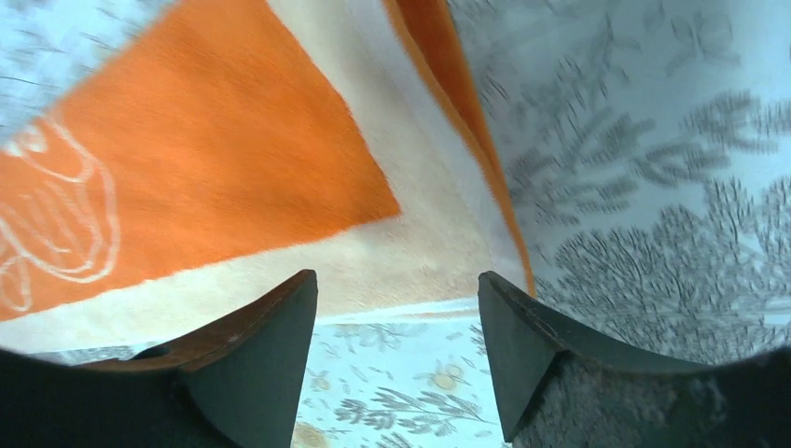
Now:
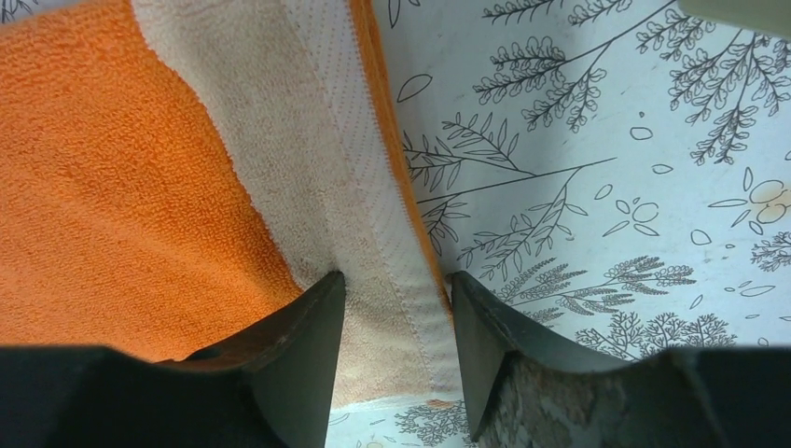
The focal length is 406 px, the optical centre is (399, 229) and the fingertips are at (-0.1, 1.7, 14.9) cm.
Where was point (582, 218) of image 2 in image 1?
[634, 52]
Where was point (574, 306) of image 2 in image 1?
[649, 172]
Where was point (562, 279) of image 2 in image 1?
[627, 136]
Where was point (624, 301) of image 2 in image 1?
[716, 161]
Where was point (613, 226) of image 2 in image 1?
[675, 58]
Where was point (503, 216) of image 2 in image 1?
[547, 60]
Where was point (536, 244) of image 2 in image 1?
[588, 92]
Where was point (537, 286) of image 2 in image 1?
[599, 147]
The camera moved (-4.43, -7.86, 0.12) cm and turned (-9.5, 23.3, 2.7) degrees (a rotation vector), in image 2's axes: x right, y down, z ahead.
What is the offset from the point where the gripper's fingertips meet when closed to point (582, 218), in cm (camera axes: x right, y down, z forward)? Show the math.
In image 1: (634, 52)
Lens distortion: small
Corrected for the turn = (634, 52) rotated by (9.5, -23.3, -2.7) degrees = (448, -12)
Disparity in y = -12 − 218 = -230 px
Pixels from centre = -12 − 229 = -241 px
Depth = (focal length × move down − pixels from centre × move ahead) ÷ disparity = (406 × (-7.86) − (-241) × 0.12) ÷ (-230) = (-3191.16 − (-28.92)) ÷ (-230) = -3162.24 ÷ (-230) = 13.7 cm
Right of the camera = (x − centre x) × depth ÷ focal length = (582 − 399) × 13.7 ÷ 406 = 6.2 cm
Down from the camera = (y − centre y) × depth ÷ focal length = (218 − 229) × 13.7 ÷ 406 = -0.4 cm
Offset = (right, down, depth) − fingertips = (6.2, -0.4, 13.7) − (-0.1, 1.7, 14.9) = (6.3, -2.1, -1.2) cm
Between the fingers? no
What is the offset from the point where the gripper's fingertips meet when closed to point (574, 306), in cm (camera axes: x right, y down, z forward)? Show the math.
In image 1: (649, 172)
Lens distortion: small
Corrected for the turn = (649, 172) rotated by (9.5, -23.3, -2.7) degrees = (459, 107)
Disparity in y = 107 − 306 = -199 px
Pixels from centre = 107 − 229 = -122 px
Depth = (focal length × move down − pixels from centre × move ahead) ÷ disparity = (406 × (-7.86) − (-122) × 0.12) ÷ (-199) = (-3191.16 − (-14.64)) ÷ (-199) = -3176.52 ÷ (-199) = 16.0 cm
Right of the camera = (x − centre x) × depth ÷ focal length = (574 − 399) × 16.0 ÷ 406 = 6.9 cm
Down from the camera = (y − centre y) × depth ÷ focal length = (306 − 229) × 16.0 ÷ 406 = 3.0 cm
Offset = (right, down, depth) − fingertips = (6.9, 3.0, 16.0) − (-0.1, 1.7, 14.9) = (7.0, 1.3, 1.1) cm
Between the fingers? no
